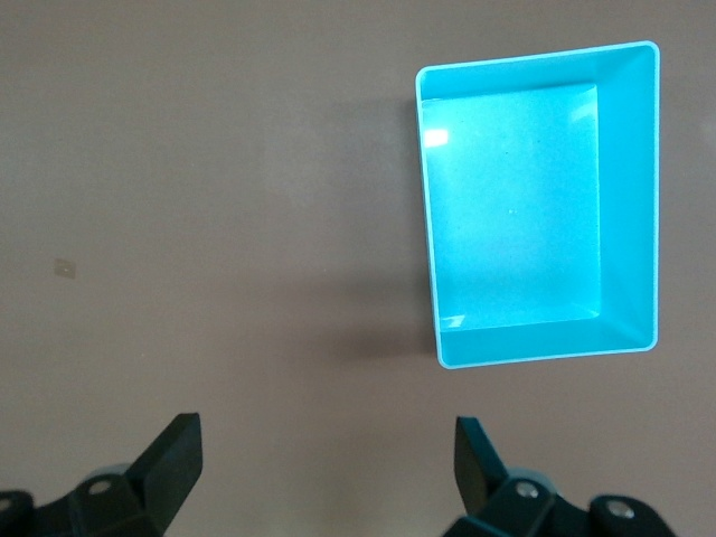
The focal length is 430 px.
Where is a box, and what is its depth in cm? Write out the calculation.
Position in the image: (627, 201)
Edge pixels: (535, 56), (560, 357)
Apparent size = sqrt((560 - 535)^2 + (357 - 56)^2) = 302 px
Real size ≈ 32.5 cm
Depth = focal length * real size / apparent size = 430 * 32.5 / 302 = 46.3 cm
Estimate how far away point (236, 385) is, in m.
0.596
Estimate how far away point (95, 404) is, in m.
0.607
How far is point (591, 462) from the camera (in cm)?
60.0
